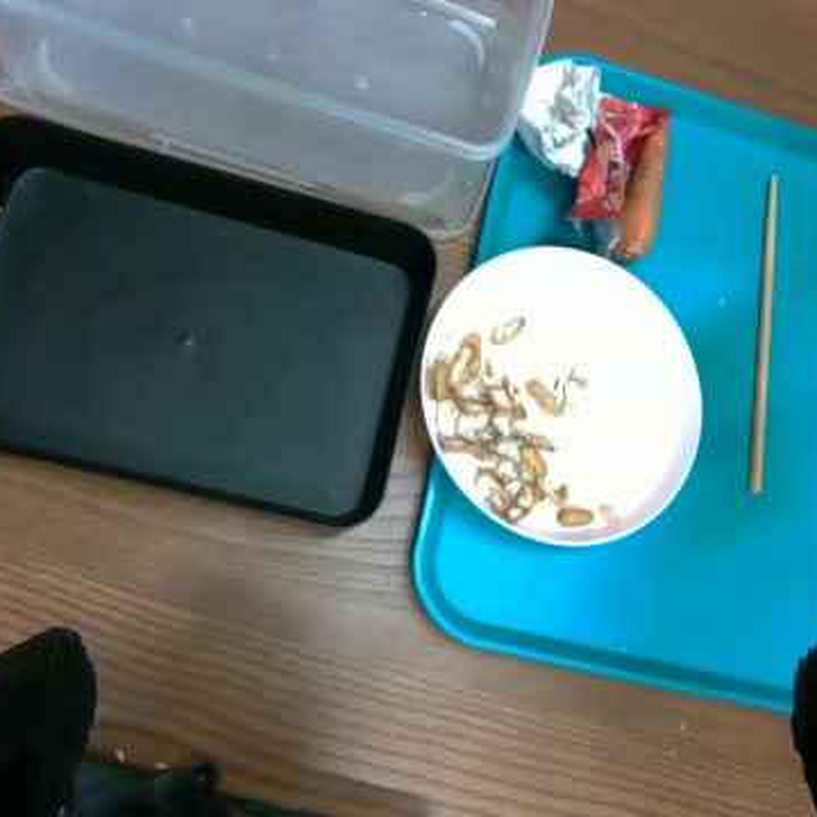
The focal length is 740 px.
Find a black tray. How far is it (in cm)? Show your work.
Pixel: (159, 318)
Edge pixels: (118, 474), (190, 164)
Size in pixels = √((190 - 118)² + (474 - 164)²) = 318 px
Physical size ≈ 19.0 cm
Depth = focal length · physical size / size in pixels = 740 · 19.0 / 318 = 44.2 cm
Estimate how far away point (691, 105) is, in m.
0.539
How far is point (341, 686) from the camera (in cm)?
41.6
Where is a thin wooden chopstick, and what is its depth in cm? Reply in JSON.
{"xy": [770, 237], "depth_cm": 53.4}
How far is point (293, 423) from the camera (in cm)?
44.3
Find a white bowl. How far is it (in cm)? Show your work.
Pixel: (604, 332)
Edge pixels: (560, 248), (560, 543)
Size in pixels = 543 - 248 = 295 px
Physical size ≈ 18.4 cm
Depth = focal length · physical size / size in pixels = 740 · 18.4 / 295 = 46.2 cm
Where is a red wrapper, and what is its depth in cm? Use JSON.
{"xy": [629, 121], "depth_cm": 50.2}
